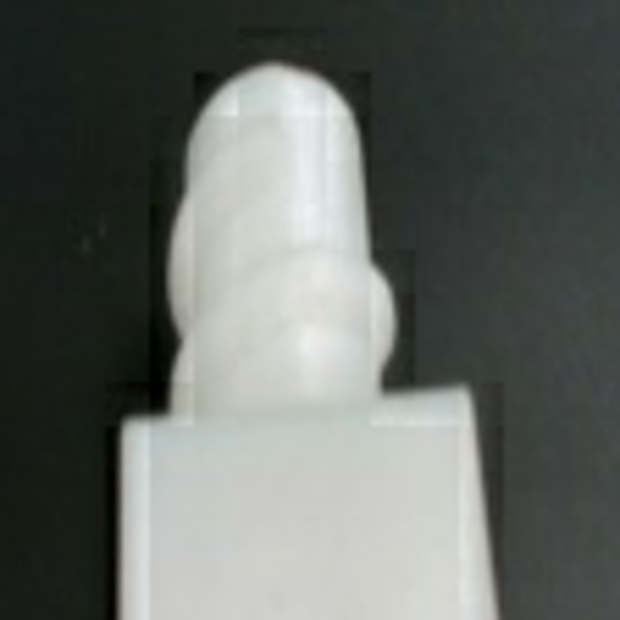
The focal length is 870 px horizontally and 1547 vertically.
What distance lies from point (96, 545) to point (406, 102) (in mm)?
55

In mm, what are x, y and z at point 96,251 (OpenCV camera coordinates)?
(-28, -4, 114)

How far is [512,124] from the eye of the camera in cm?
12.5

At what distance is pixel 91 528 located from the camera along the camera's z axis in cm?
10.2

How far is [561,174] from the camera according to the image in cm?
12.3

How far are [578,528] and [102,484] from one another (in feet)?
0.189

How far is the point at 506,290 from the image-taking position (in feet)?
0.383

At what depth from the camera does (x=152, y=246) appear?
0.376 ft

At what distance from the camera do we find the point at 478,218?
120 millimetres

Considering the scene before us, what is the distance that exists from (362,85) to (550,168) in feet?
0.087

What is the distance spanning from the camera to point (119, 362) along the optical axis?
109 mm

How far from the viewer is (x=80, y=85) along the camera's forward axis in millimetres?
121

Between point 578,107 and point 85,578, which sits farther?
point 578,107

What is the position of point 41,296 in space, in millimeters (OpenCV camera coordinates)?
(-35, -1, 111)

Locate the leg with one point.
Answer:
(312, 484)
